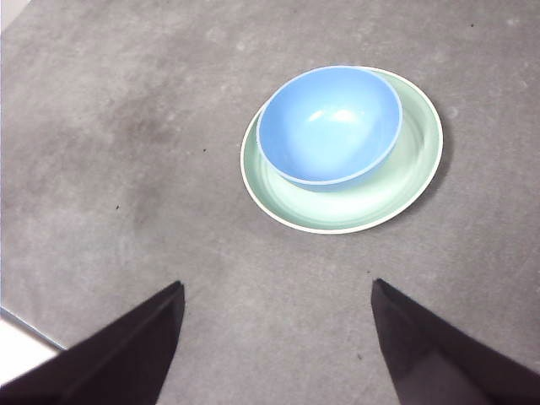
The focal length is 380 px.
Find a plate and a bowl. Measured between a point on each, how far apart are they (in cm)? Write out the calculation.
Plate: at (376, 197), depth ≈ 37.1 cm
Bowl: at (329, 122), depth ≈ 43.0 cm
Gap across the image ≈ 9.4 cm
Depth gap = 43.0 - 37.1 = 5.9 cm
Distance = sqrt(gap across the image^2 + depth gap^2) = sqrt(9.4^2 + 5.9^2) = 11.1 cm
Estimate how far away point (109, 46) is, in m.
0.609
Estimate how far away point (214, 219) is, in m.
0.409
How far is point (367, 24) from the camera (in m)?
0.483
